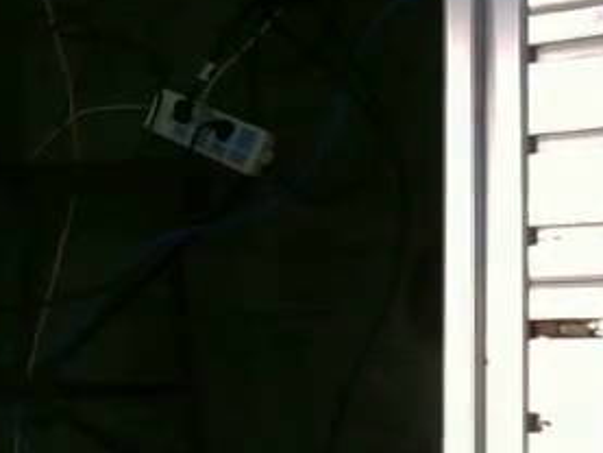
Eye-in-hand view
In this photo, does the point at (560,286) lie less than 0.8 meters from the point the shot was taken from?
yes
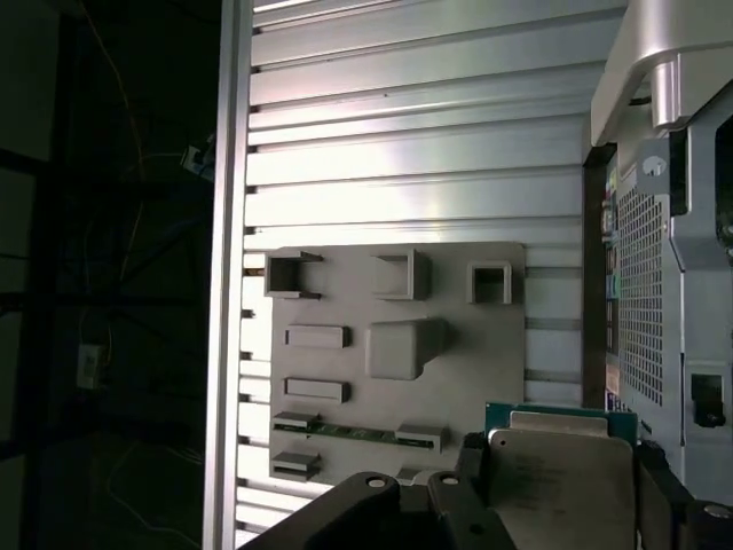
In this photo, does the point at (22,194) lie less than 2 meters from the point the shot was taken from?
yes
